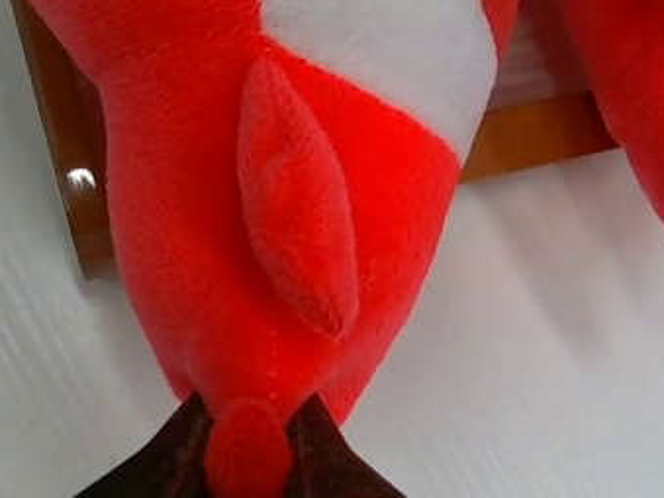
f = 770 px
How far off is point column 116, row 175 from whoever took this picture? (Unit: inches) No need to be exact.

5 in

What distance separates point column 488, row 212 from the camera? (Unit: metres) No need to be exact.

0.26 m

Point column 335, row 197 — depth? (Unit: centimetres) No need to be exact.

12 cm

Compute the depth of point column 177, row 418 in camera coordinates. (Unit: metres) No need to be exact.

0.12 m

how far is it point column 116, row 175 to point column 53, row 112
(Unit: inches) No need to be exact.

3 in

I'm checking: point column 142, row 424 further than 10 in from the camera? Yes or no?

no

